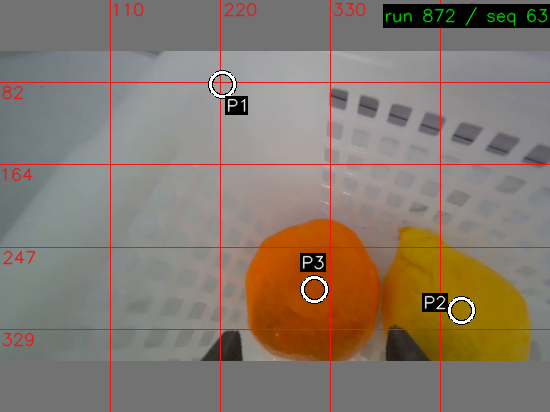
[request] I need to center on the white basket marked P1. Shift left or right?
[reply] Left
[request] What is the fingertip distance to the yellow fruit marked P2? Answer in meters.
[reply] 0.06 metres
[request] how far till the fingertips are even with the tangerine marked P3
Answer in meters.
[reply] 0.02 metres
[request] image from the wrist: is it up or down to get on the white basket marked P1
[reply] Up
